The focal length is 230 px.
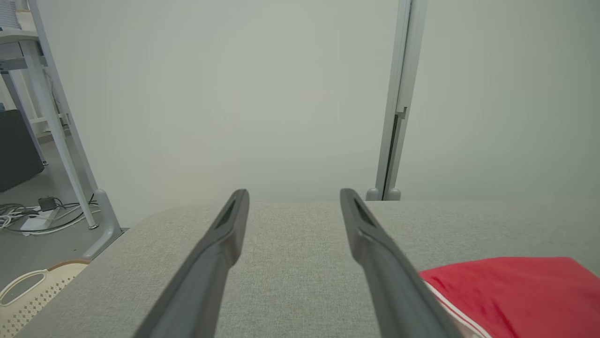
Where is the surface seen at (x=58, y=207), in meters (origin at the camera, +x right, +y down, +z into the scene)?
(-1.213, 0.142, 1.072)

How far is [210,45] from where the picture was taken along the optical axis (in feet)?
2.076

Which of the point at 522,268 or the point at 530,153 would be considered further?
the point at 530,153

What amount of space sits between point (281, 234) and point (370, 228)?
0.935 ft

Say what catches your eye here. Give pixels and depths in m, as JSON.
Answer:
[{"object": "garment", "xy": [515, 290], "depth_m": 0.204}]

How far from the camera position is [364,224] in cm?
8.4

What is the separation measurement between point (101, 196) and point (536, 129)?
1.507 m

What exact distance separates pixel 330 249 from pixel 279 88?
0.522 metres

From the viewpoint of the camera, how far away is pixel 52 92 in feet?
2.368

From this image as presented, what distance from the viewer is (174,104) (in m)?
0.699

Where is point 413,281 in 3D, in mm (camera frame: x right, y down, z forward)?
(31, 28, 62)

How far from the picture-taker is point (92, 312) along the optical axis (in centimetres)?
23.9

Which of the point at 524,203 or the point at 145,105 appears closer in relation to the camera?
the point at 524,203

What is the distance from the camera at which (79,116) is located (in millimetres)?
718

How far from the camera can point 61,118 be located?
0.771 meters

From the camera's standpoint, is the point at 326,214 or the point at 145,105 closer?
the point at 326,214

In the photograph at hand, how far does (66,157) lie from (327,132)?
3.375ft

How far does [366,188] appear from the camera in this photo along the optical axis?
79.8 cm
